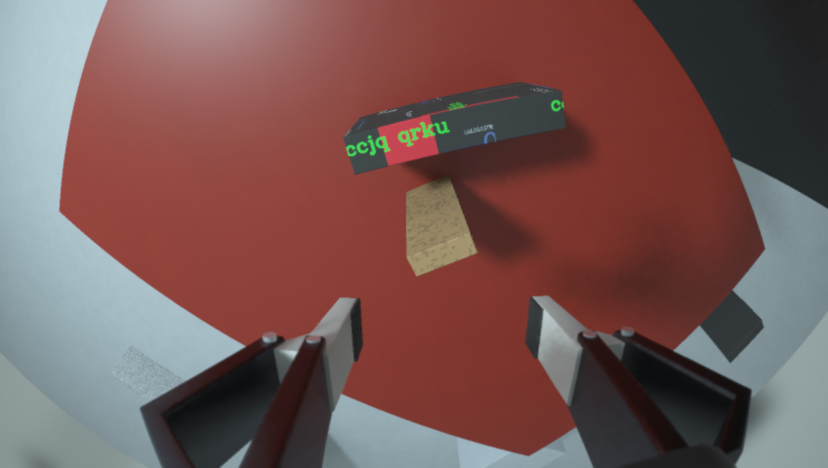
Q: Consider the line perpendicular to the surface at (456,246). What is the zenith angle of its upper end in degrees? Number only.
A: 0
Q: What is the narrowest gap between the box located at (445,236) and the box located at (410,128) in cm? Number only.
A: 6
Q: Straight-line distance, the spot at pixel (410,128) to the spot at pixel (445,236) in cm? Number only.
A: 9
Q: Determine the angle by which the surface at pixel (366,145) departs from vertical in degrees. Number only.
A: 90
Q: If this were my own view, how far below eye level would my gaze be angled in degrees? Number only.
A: 63
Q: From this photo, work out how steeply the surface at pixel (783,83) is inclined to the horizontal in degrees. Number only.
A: 90
